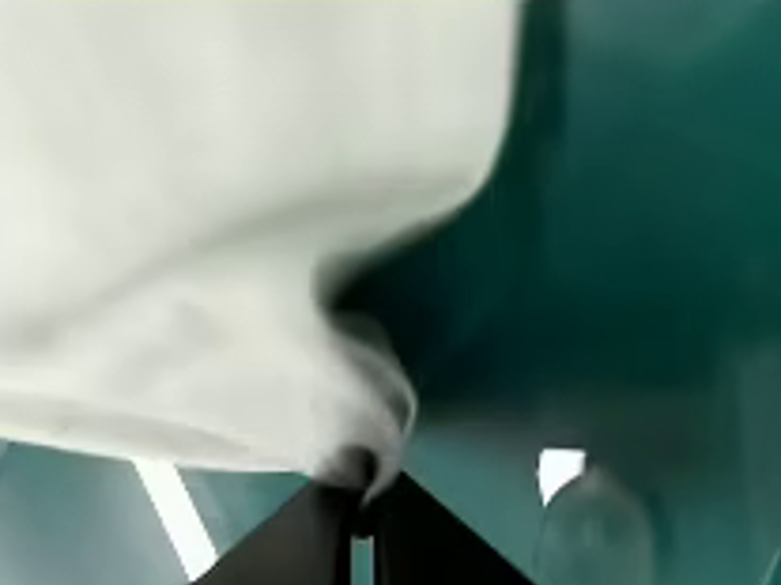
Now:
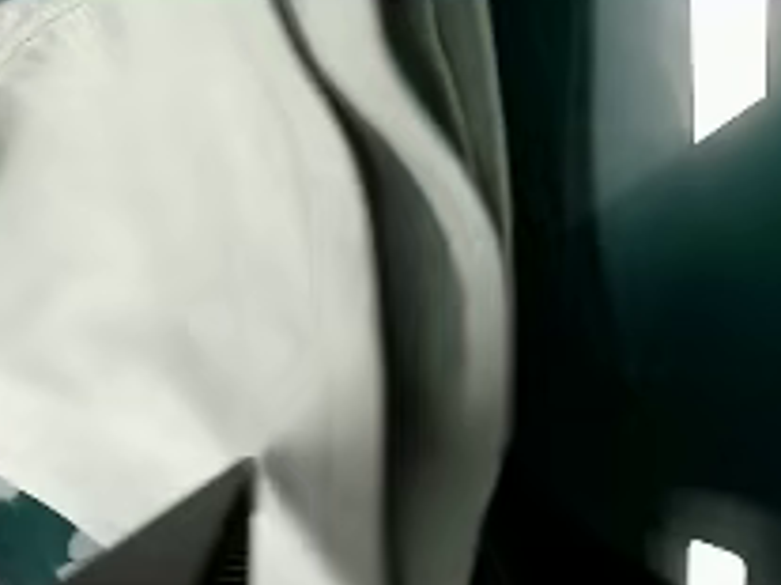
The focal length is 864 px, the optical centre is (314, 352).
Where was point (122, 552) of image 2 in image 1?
on the gripper
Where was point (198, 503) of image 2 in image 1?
on the gripper
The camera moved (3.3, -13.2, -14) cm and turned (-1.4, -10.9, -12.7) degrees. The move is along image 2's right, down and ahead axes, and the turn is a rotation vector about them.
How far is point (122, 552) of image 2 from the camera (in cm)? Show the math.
In image 1: it moves with the camera, so can't triangulate
Depth by eye ≈ 12.4 cm
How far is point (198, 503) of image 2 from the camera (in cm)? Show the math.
In image 1: it moves with the camera, so can't triangulate
Depth by eye ≈ 14.4 cm
